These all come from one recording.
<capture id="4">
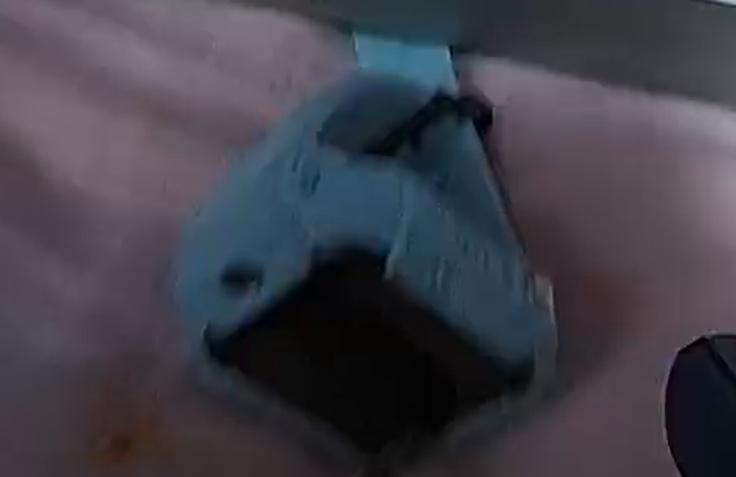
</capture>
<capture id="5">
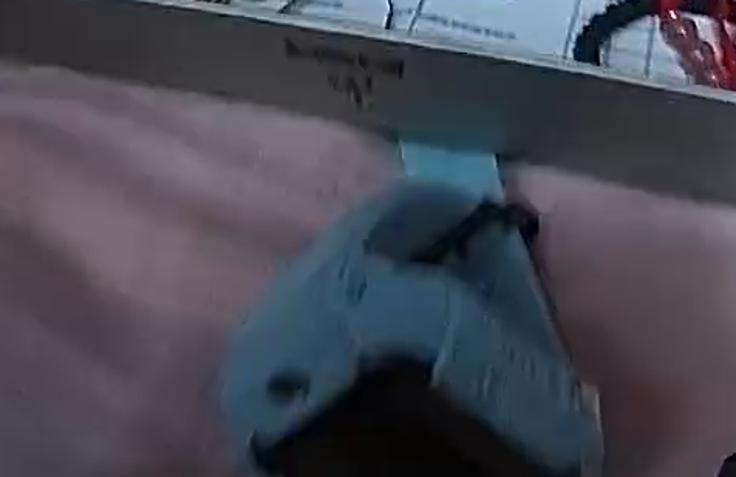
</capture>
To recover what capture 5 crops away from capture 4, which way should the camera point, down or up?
Down
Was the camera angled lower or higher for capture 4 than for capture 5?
Lower
